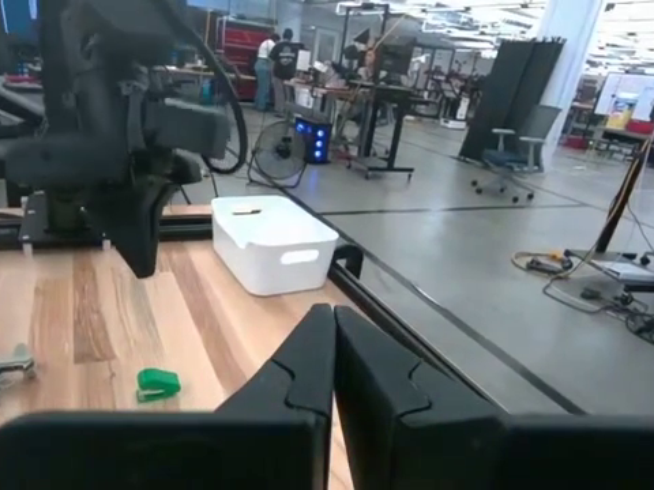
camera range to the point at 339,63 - 488.9 cm
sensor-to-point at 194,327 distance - 51.3 cm
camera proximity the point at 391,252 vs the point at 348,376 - the point at 348,376
